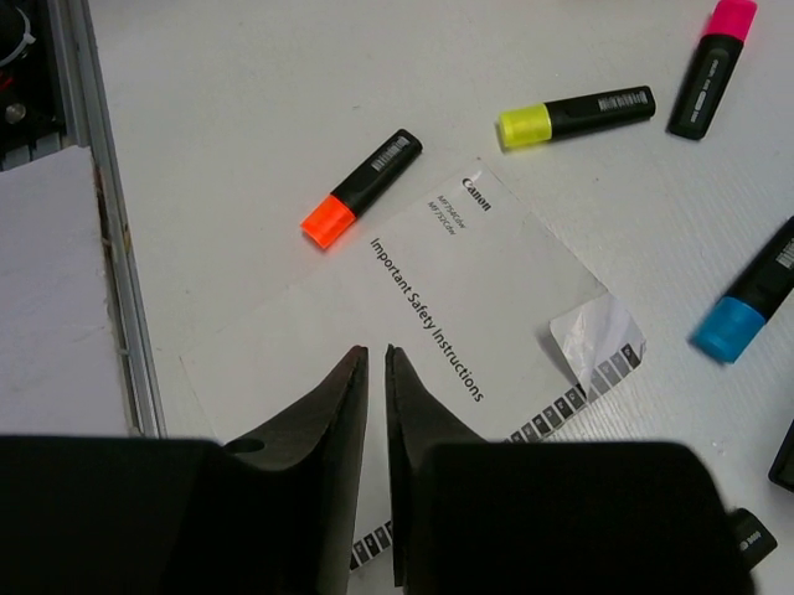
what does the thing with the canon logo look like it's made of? it looks like it's made of thin white paper.
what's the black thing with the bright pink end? a highlighter pen
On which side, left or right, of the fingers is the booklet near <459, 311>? right
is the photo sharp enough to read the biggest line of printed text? yes, it's a bit grainy but the large text is still readable.
